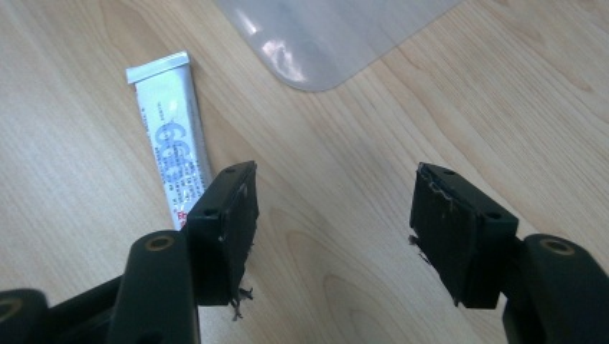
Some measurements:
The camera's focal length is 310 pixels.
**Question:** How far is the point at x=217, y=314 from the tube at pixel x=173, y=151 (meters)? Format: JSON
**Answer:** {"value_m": 0.082}

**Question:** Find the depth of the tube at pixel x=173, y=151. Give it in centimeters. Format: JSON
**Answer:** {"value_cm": 15.0}

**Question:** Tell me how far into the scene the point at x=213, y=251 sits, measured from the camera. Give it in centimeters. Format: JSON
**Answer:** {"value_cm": 7.2}

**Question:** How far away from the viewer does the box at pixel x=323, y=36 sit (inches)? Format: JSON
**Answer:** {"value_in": 7.6}

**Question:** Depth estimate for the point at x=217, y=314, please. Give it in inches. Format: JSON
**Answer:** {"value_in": 5.9}

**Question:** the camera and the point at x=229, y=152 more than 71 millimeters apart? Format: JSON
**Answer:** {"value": true}

